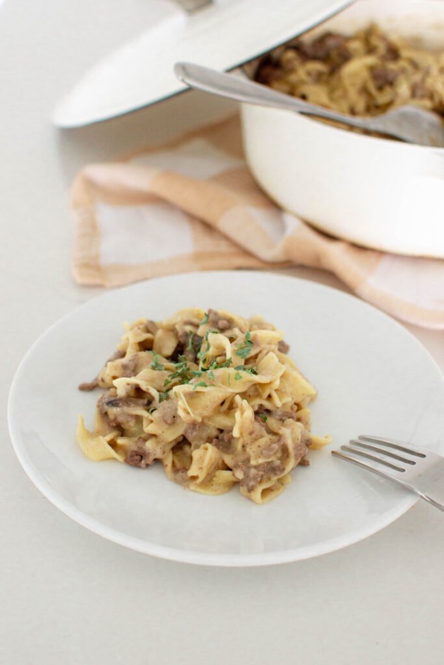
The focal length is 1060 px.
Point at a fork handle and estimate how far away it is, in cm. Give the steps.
Location: (255, 93)
Edge pixels: (174, 69), (370, 126)
Size in pixels = √((370 - 174)² + (126 - 69)²) = 204 px
Actual size ≈ 14.8 cm
Depth = focal length · actual size / size in pixels = 1060 · 14.8 / 204 = 76.9 cm
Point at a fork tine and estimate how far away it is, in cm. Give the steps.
Location: (363, 464)
Edge pixels: (331, 450), (396, 478)
Size in pixels = √((396 - 331)² + (478 - 450)²) = 71 px
Actual size ≈ 4.1 cm
Depth = focal length · actual size / size in pixels = 1060 · 4.1 / 71 = 61.2 cm
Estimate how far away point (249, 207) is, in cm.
88.9
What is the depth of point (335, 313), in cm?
75.2
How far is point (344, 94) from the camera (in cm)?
91.5
